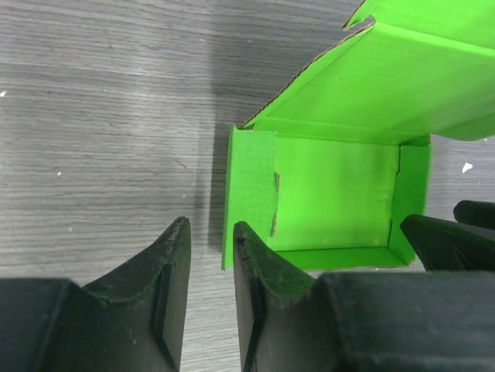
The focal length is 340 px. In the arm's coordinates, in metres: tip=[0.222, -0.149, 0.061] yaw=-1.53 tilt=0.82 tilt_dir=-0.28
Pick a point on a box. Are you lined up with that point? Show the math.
Box: pixel (435, 71)
Spot straight below the gripper: (184, 210)
Gap right in the image: about 0.076 m
Gap up in the image: about 0.064 m
Image right, in the arm's axes = (cos(yaw), sin(yaw)) = (cos(-1.53), sin(-1.53)) = (0.041, -0.999)
Image up, in the arm's axes = (-sin(yaw), cos(yaw)) = (0.999, 0.041)
Move = gap right * image right + gap up * image up = 0.076 * (0.041, -0.999) + 0.064 * (0.999, 0.041) = (0.067, -0.073) m
Goal = tip + move = (0.222, -0.149) + (0.067, -0.073) = (0.289, -0.222) m
Length of the move = sqrt(0.067^2 + (-0.073)^2) = 0.099 m
Lined up (within 0.02 m)? 0.099 >= 0.02, so no
